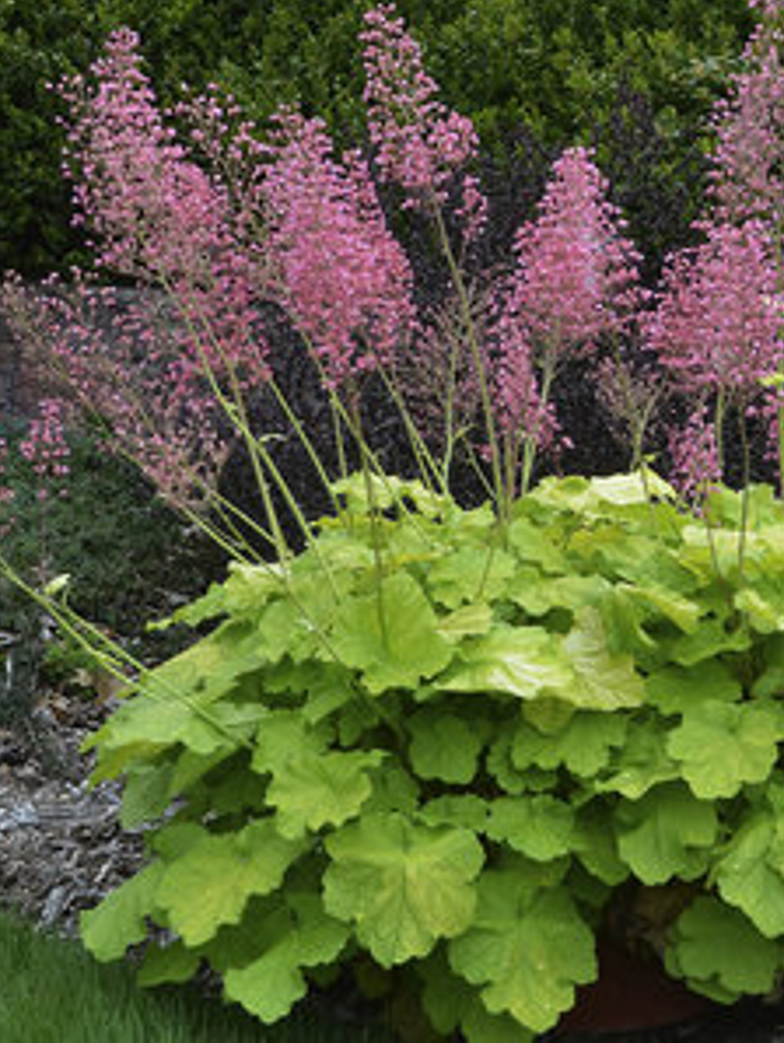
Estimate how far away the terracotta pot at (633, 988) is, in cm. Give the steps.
Edge pixels: (572, 1008), (709, 1008)
Real span ≈ 20.6 cm
Apparent span = 709 − 572 = 137 px
Focal length ≈ 1930 px
Distance = focal length × real span ÷ apparent span = 1930 × 20.6 ÷ 137 = 290.2 cm
